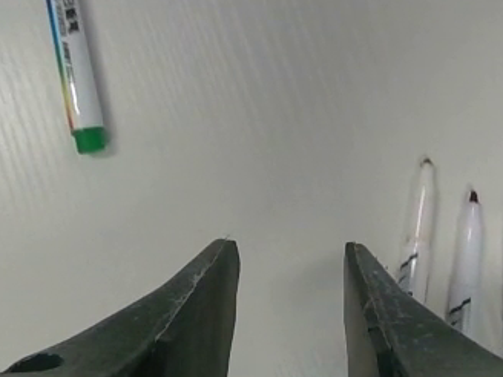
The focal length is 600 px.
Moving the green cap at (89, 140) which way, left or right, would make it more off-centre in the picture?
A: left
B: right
A: left
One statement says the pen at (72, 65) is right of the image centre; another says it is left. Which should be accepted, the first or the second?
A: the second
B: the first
A: the second
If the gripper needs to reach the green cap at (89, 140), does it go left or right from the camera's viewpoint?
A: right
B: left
B: left
